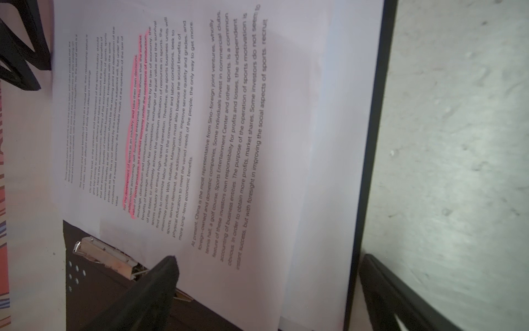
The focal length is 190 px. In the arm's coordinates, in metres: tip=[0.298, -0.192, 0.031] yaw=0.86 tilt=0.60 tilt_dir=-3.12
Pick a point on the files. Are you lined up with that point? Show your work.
Files: at (257, 143)
Going straight down, the gripper lands at: (277, 251)
Error right in the picture ~ -0.012 m
Error up in the picture ~ 0.061 m
Picture right, in the arm's axes = (cos(yaw), sin(yaw)) = (cos(0.86), sin(0.86)) = (0.652, 0.758)
Picture up, in the arm's axes = (-sin(yaw), cos(yaw)) = (-0.758, 0.652)
Move = error right * picture right + error up * picture up = -0.012 * (0.652, 0.758) + 0.061 * (-0.758, 0.652) = (-0.054, 0.031) m
New position = tip + move = (0.298, -0.192) + (-0.054, 0.031) = (0.244, -0.161) m
Length of the move = sqrt((-0.054)**2 + 0.031**2) = 0.062 m
Lined up (within 0.02 m)? 0.062 >= 0.02, so no
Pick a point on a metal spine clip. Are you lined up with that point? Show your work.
Metal spine clip: at (105, 255)
Going straight down, the gripper lands at: (277, 251)
Error right in the picture ~ -0.170 m
Error up in the picture ~ -0.033 m
Picture right, in the arm's axes = (cos(yaw), sin(yaw)) = (cos(0.86), sin(0.86)) = (0.652, 0.758)
Picture up, in the arm's axes = (-sin(yaw), cos(yaw)) = (-0.758, 0.652)
Move = error right * picture right + error up * picture up = -0.170 * (0.652, 0.758) + (-0.033) * (-0.758, 0.652) = (-0.086, -0.150) m
New position = tip + move = (0.298, -0.192) + (-0.086, -0.150) = (0.212, -0.342) m
Length of the move = sqrt((-0.086)**2 + (-0.150)**2) = 0.173 m
Lined up (within 0.02 m)? 0.173 >= 0.02, so no
